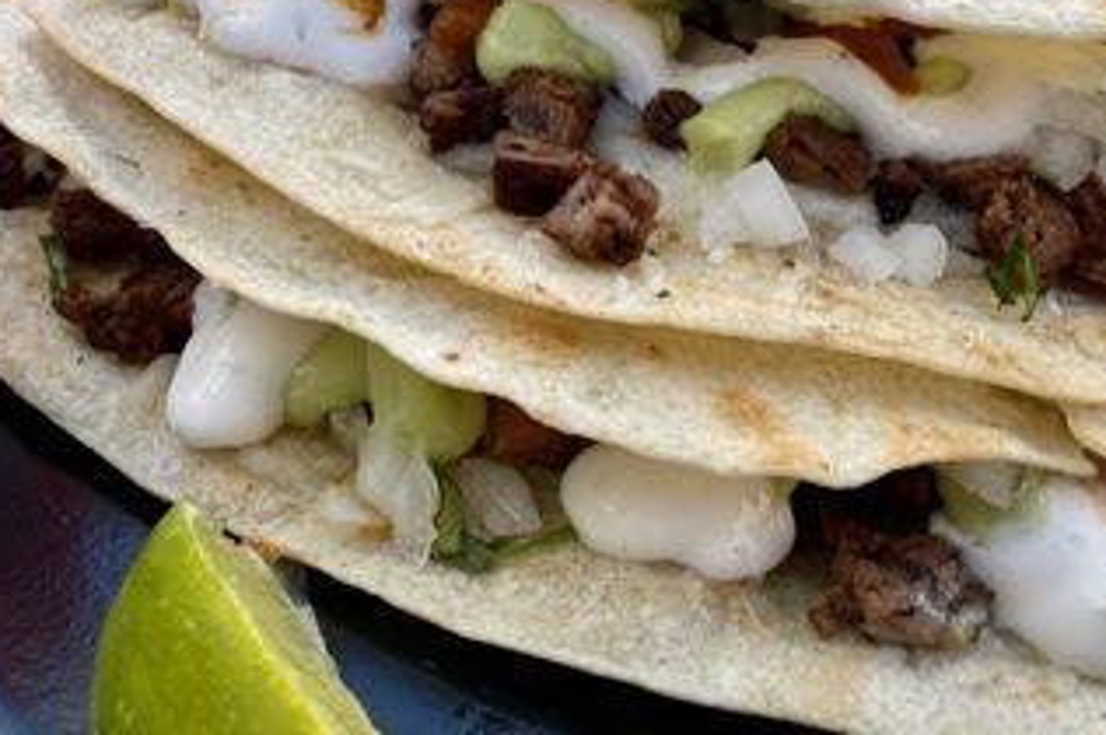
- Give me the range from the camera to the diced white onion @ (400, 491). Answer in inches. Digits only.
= 11.2
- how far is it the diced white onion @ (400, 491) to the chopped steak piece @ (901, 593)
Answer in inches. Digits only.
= 2.1
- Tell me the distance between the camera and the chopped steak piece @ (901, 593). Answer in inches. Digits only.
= 10.5
